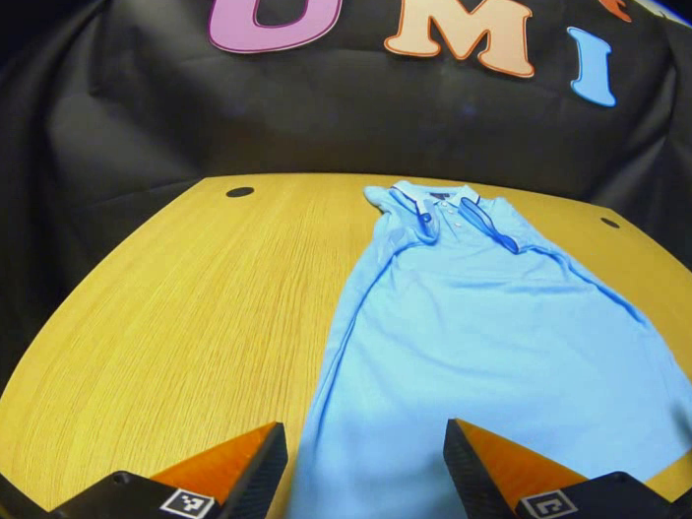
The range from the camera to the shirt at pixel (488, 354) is 22.4 cm.
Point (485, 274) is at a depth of 32.3 cm.
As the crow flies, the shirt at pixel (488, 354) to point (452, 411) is 7.0 cm.
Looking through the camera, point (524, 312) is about 26.9 cm away.
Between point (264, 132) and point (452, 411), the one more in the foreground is point (452, 411).
